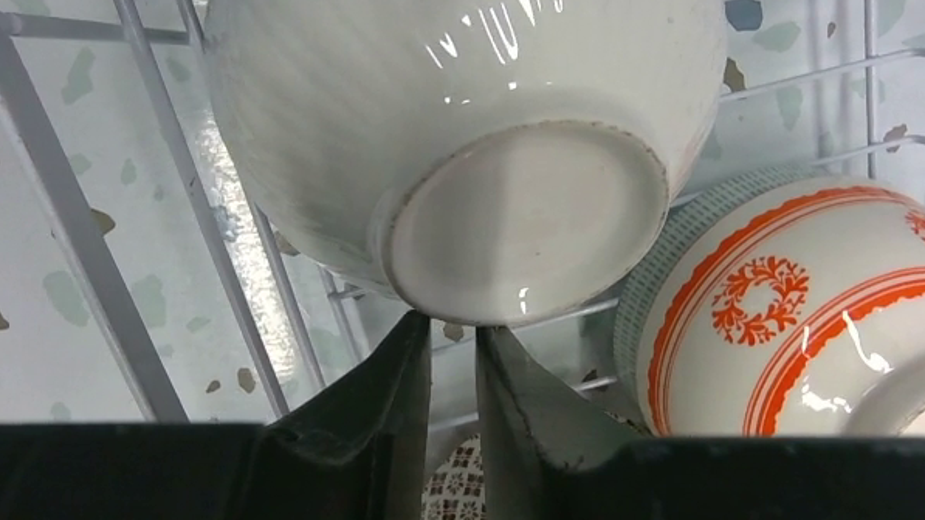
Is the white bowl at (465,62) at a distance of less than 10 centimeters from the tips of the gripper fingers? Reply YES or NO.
YES
